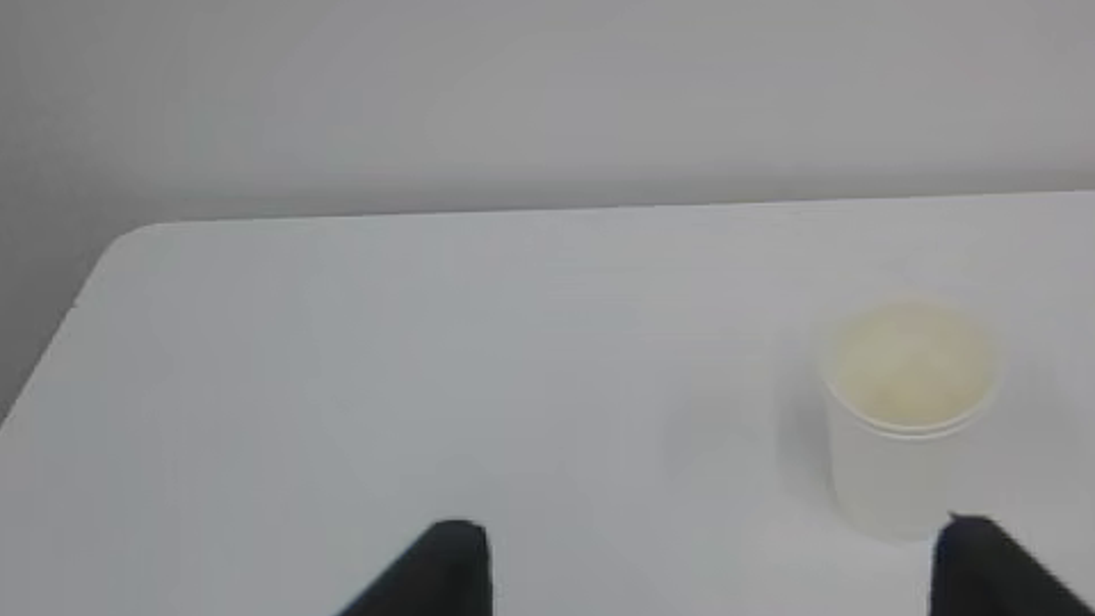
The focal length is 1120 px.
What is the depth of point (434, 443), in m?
0.52
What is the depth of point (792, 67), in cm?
61.7
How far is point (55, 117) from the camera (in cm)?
64.8
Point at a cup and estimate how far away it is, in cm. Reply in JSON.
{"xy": [911, 368], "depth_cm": 46.9}
